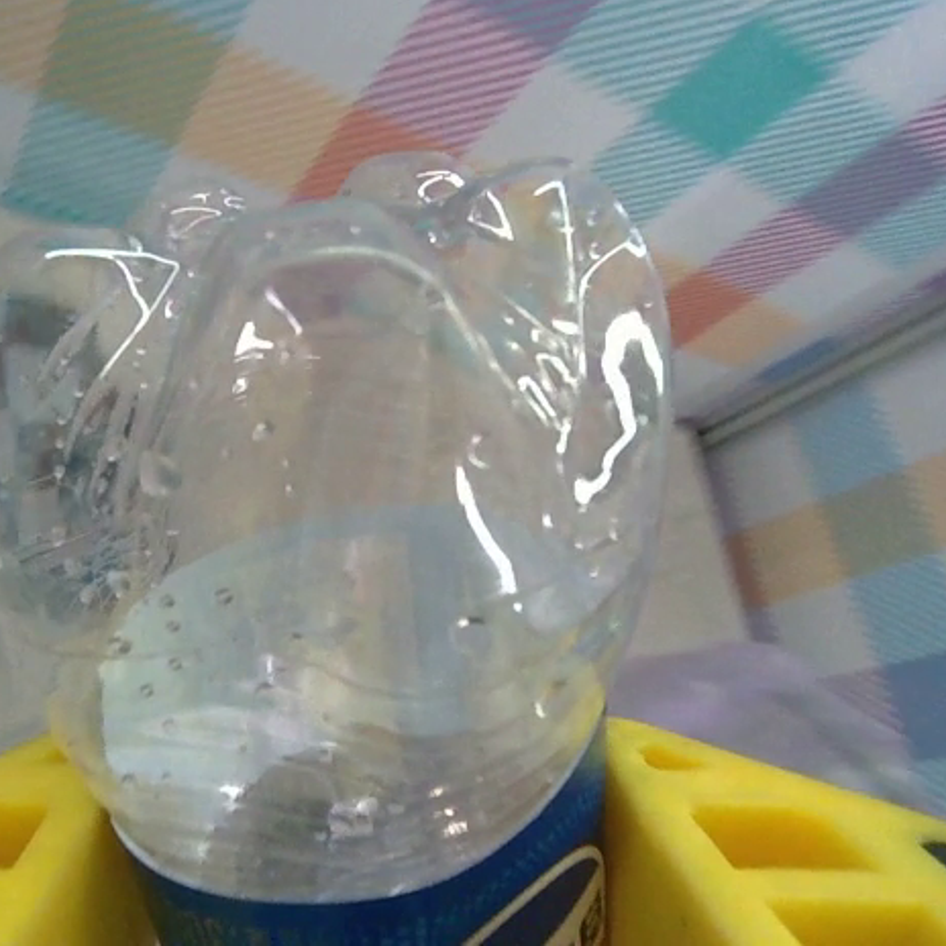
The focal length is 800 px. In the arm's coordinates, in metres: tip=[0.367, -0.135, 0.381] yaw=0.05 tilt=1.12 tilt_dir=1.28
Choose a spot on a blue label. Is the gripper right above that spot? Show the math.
Blue label: at (533, 894)
Spot straight below the gripper: (372, 762)
Offset right in the image ≈ -0.001 m
Offset up in the image ≈ -0.015 m
Image right, in the arm's axes = (cos(yaw), sin(yaw)) = (cos(0.05), sin(0.05)) = (0.999, 0.050)
Image up, in the arm's axes = (-sin(yaw), cos(yaw)) = (-0.050, 0.999)
Move = offset right · image right + offset up · image up = -0.001 · (0.999, 0.050) + (-0.015) · (-0.050, 0.999) = (0.000, -0.015) m
Goal = tip + move = (0.367, -0.135) + (0.000, -0.015) = (0.367, -0.150) m
Length of the move = √(0.000² + (-0.015)²) = 0.015 m
Lined up (within 0.02 m)? 0.015 < 0.02, so yes
